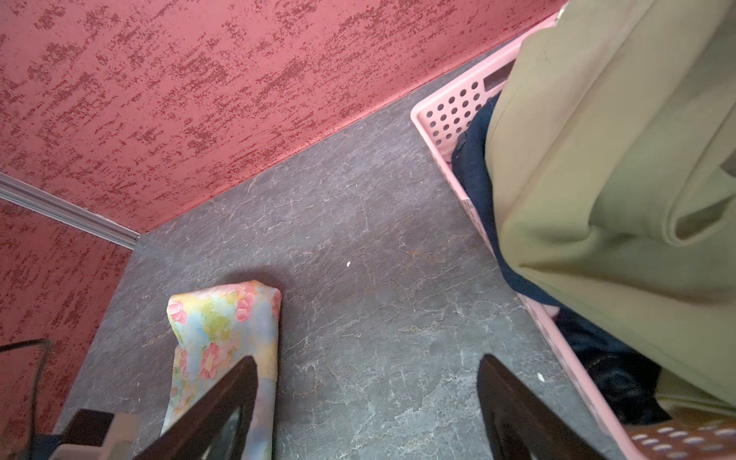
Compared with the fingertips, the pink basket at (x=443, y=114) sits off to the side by 9.9 cm to the right.
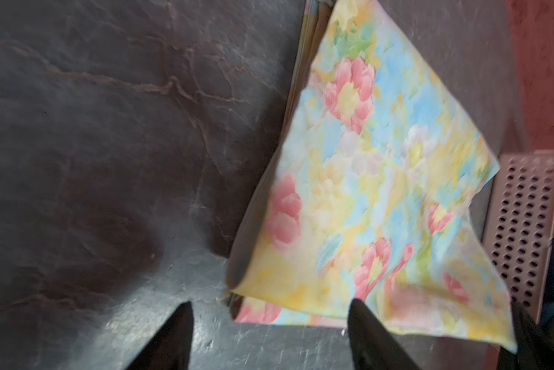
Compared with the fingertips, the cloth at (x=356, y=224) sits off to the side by 5.8 cm to the right.
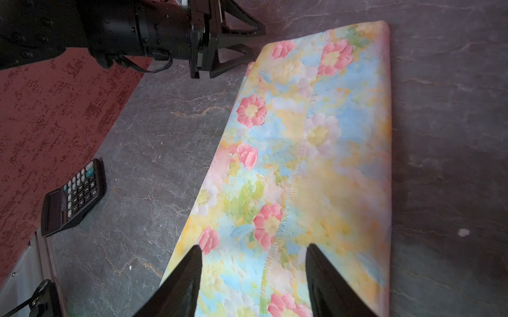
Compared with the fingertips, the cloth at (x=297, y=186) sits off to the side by 4.7 cm to the right.
